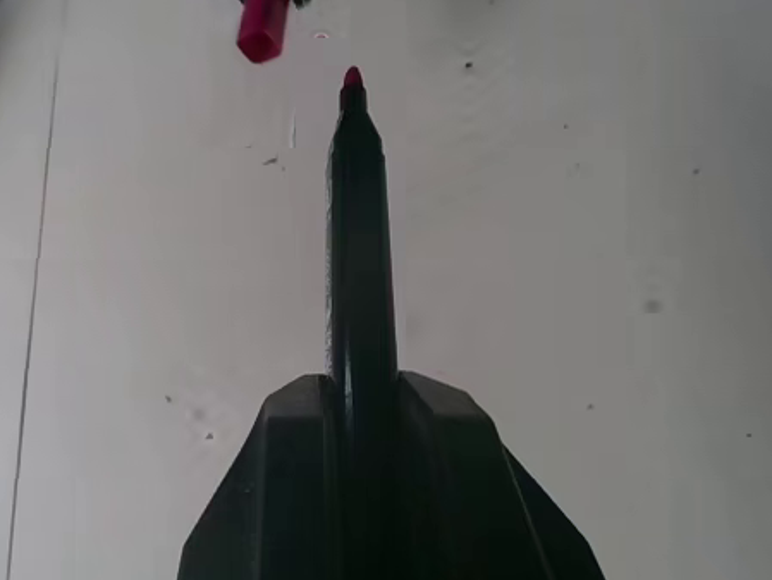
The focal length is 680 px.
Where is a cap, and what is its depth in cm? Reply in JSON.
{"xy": [260, 14], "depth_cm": 17.5}
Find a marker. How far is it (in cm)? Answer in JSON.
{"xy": [358, 274], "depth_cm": 9.6}
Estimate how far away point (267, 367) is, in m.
0.176
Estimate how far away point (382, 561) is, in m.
0.078
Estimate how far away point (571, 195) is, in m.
0.133
